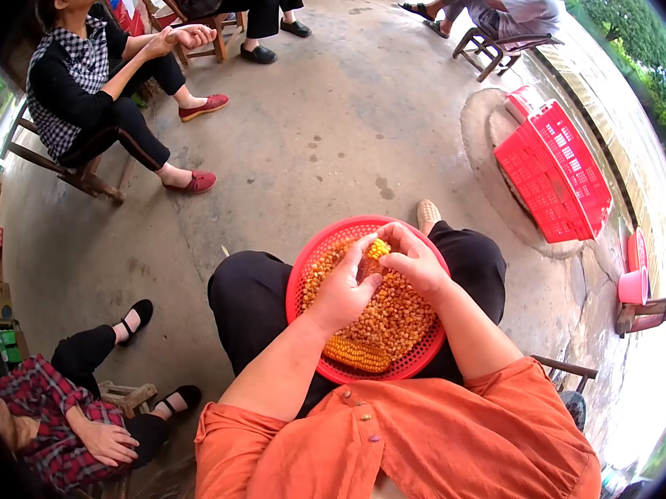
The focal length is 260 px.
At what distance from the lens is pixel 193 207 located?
0.86 m

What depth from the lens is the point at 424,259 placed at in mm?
361

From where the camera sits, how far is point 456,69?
1169mm

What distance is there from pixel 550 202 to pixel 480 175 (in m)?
0.37

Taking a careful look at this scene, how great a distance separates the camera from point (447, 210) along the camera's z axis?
93.5 cm

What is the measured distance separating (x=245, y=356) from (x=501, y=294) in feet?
1.49

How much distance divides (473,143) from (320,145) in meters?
0.74

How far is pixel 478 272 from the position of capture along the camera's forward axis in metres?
0.39

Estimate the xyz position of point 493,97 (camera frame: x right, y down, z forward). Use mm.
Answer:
(971, -926, 1131)

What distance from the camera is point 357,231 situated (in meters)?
0.47

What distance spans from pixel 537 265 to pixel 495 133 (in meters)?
0.70

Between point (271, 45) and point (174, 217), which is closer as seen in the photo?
point (174, 217)

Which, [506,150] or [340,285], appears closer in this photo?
[340,285]

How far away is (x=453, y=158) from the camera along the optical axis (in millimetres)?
988

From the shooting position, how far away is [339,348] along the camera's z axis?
1.388 ft

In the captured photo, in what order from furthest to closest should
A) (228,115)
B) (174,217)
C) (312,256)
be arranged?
(228,115), (174,217), (312,256)

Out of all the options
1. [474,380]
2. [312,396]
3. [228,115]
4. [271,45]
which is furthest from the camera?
[271,45]

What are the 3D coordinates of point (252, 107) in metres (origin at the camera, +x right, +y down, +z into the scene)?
(-0.356, -0.615, 0.960)

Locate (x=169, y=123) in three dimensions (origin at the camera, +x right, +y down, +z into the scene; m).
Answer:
(-0.765, -0.572, 0.901)

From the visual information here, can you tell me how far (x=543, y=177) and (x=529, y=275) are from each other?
46.9 centimetres

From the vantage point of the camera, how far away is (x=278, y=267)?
453 millimetres

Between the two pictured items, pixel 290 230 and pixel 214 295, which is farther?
pixel 290 230

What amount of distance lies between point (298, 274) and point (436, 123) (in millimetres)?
1031
